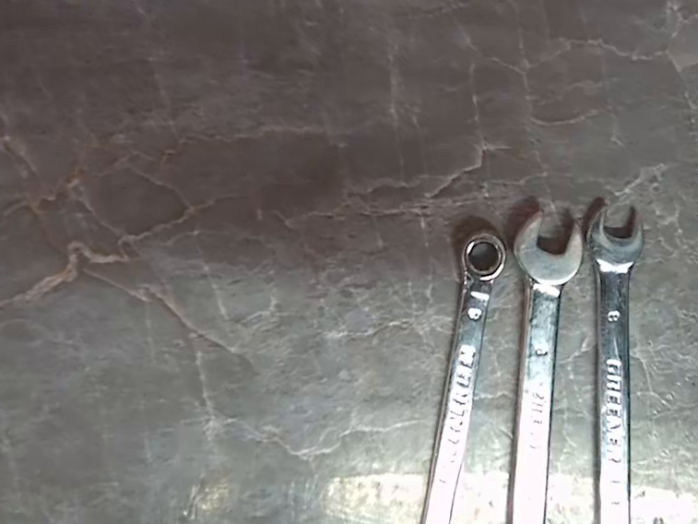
Work out how far pixel [399, 404] is from the camera's viewpoint.
A. 179 mm
B. 852 mm
C. 391 mm
D. 1857 mm
=> A
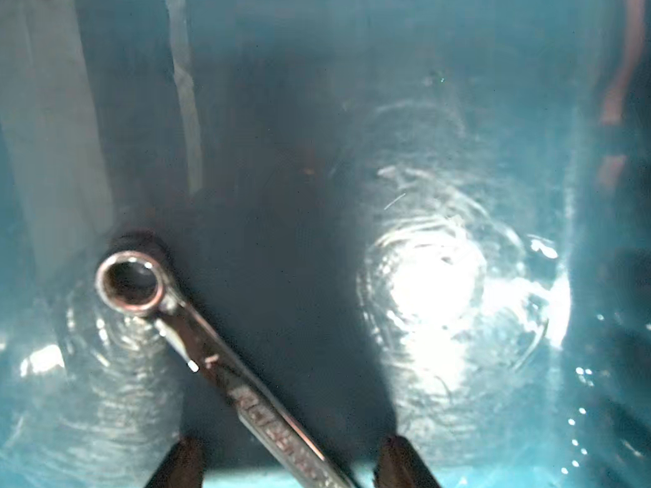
Work out how far the small chrome wrench at pixel [247, 399] is from the camera's viewpoint.
A. 46 mm
B. 90 mm
=> B
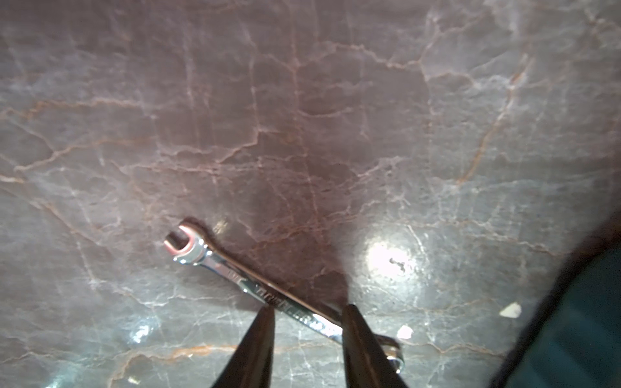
Work out how far pixel [236, 353] is from the camera's viewpoint.
A. 68 mm
B. 233 mm
C. 126 mm
=> A
